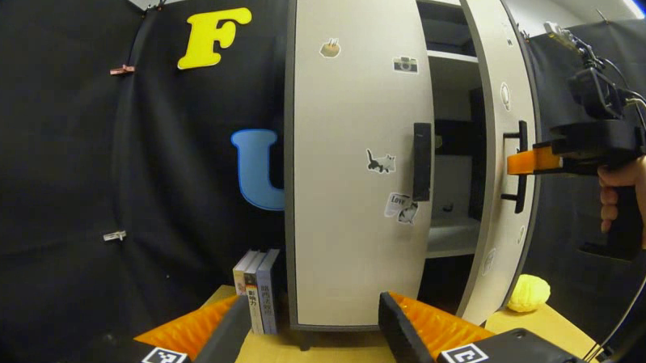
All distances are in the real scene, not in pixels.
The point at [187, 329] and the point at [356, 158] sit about 39.6 cm from each other.
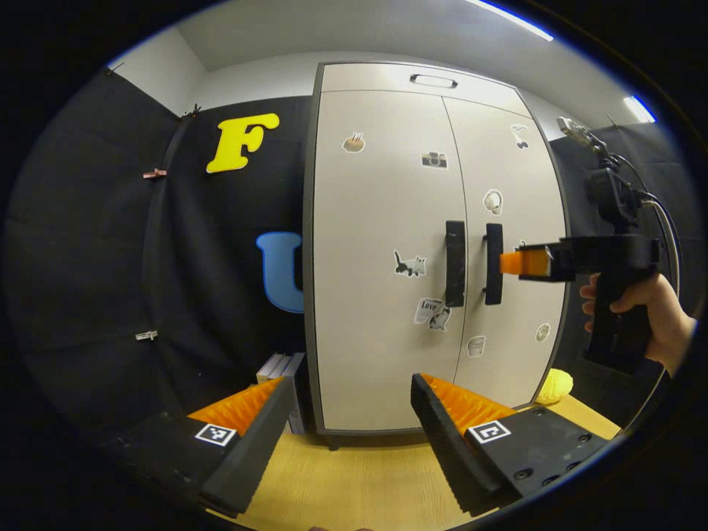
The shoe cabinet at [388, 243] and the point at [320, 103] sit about 35.7 cm from each other.
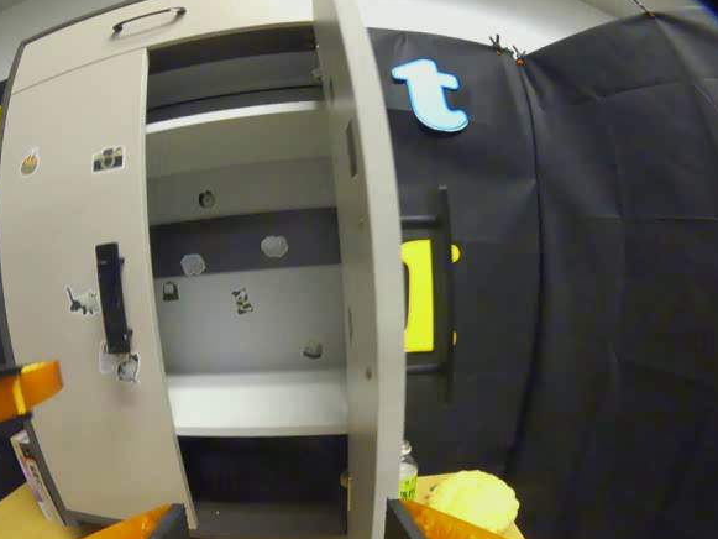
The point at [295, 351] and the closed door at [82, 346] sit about 40.7 cm from each other.
